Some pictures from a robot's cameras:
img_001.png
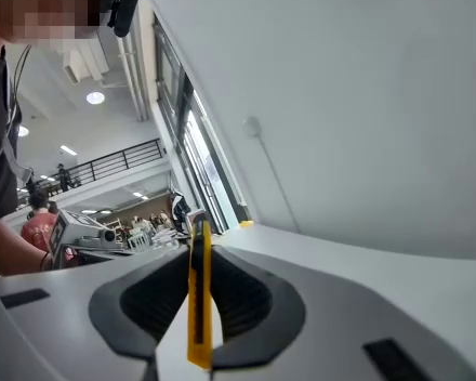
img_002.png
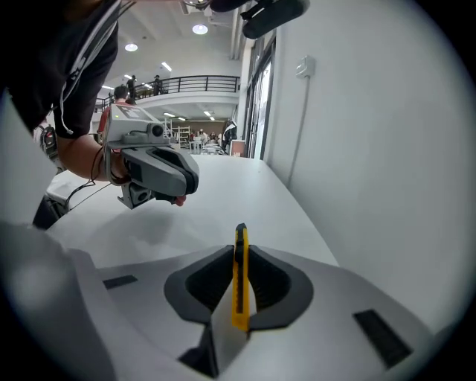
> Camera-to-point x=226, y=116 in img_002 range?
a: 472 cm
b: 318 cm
a: 472 cm
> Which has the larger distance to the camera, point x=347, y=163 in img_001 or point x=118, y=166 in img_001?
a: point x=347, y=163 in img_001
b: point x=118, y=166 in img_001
b: point x=118, y=166 in img_001
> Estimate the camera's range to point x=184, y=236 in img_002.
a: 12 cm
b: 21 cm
b: 21 cm
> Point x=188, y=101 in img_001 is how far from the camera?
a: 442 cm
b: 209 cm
b: 209 cm
